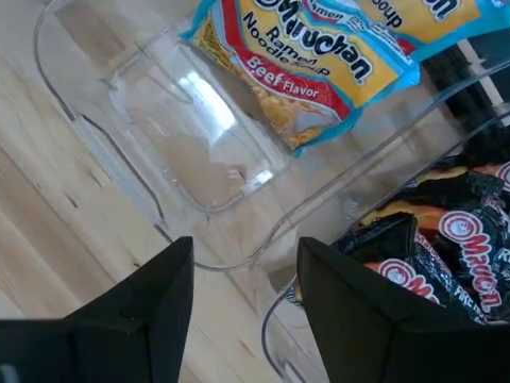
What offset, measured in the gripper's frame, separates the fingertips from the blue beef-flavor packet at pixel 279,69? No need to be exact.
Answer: right: 0.03 m, up: 0.05 m, forward: 0.14 m
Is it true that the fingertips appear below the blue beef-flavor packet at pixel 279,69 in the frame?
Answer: yes
